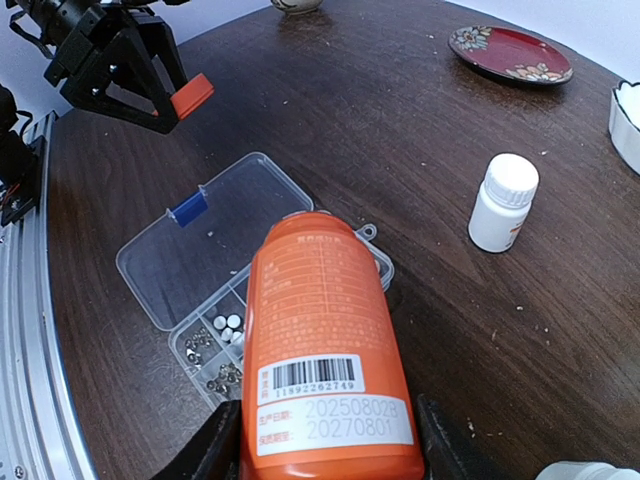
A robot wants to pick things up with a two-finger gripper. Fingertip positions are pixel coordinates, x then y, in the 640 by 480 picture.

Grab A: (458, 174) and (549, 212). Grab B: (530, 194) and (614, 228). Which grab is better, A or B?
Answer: A

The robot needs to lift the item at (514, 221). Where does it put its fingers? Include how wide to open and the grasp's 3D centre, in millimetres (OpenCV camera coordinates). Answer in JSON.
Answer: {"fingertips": [[461, 190], [539, 226]], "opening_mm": 54, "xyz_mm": [105, -18, 184]}

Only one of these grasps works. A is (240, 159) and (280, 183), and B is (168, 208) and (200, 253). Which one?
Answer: B

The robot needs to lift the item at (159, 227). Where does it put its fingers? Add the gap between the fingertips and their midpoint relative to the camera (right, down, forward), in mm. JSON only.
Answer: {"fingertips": [[128, 302], [159, 283]], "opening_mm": 27, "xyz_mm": [-123, 38, 206]}

